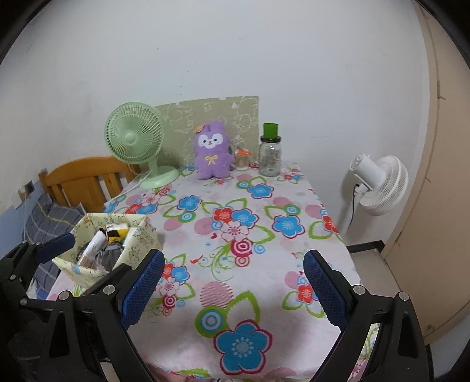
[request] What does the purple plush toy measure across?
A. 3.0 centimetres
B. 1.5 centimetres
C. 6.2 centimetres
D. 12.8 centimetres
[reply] D
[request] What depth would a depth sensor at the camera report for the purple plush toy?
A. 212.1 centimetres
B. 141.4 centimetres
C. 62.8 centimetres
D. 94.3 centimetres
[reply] C
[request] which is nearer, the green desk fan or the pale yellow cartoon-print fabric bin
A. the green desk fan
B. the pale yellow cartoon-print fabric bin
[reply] B
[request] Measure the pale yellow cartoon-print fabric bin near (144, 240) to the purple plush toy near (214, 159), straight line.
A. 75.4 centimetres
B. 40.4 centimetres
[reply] B
